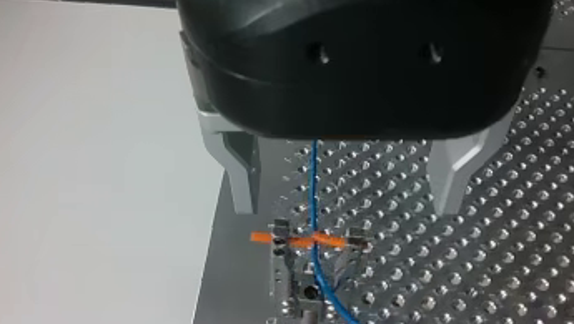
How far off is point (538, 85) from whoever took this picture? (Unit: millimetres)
480 millimetres
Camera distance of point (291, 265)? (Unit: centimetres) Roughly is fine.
19 centimetres
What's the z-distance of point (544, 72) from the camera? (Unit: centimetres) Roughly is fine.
49 centimetres
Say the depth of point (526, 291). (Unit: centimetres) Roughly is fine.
34 centimetres
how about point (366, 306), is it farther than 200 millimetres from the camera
Yep
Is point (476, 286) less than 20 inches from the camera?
Yep
